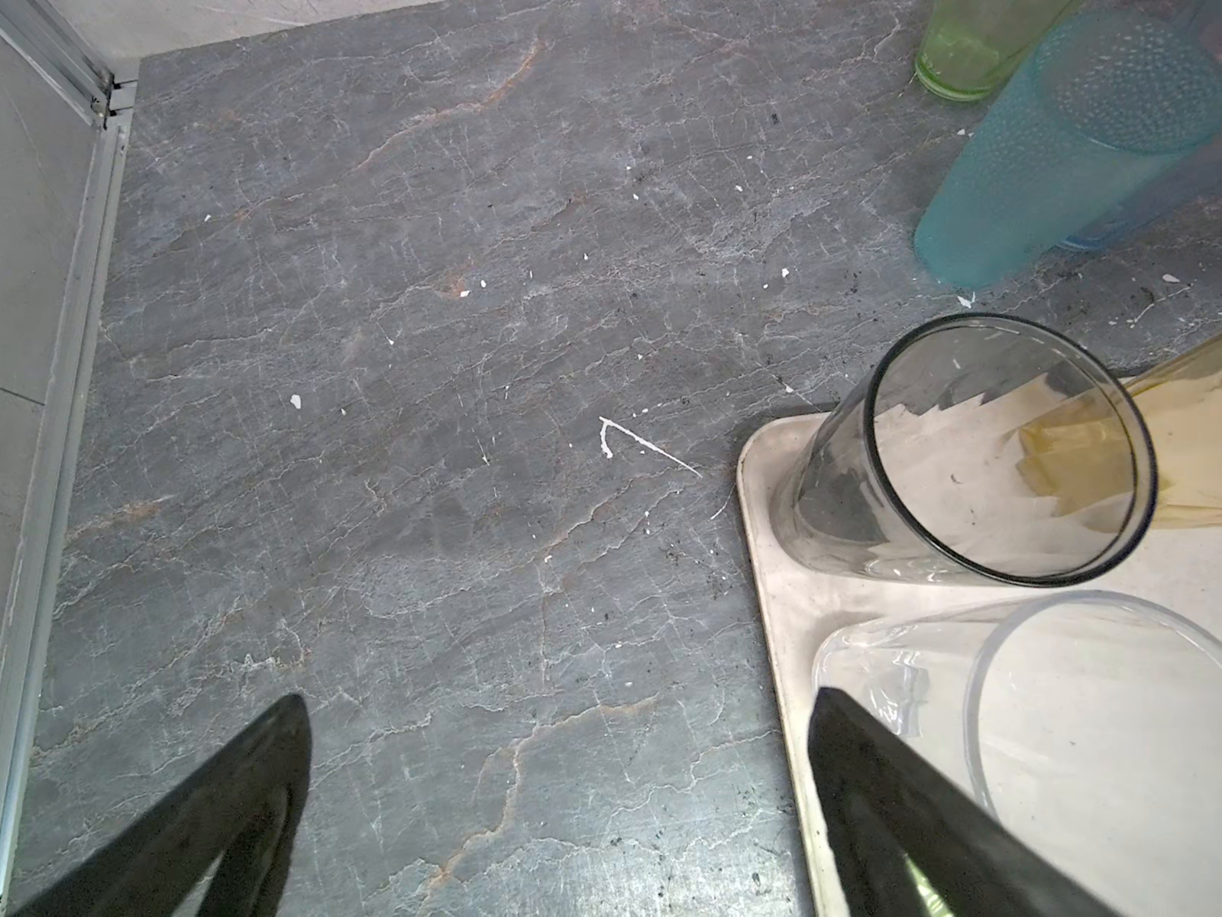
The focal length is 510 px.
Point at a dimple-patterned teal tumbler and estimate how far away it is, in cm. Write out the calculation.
Location: (1114, 100)
Edge pixels: (1011, 78), (1104, 212)
Size in the image = √((1104 − 1011)² + (212 − 78)²) = 163 px
Actual size ≈ 7.6 cm
Depth = focal length × actual size / size in the image = 510 × 7.6 / 163 = 23.8 cm
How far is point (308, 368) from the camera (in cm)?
34.7
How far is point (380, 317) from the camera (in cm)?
35.4
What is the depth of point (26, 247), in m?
0.408
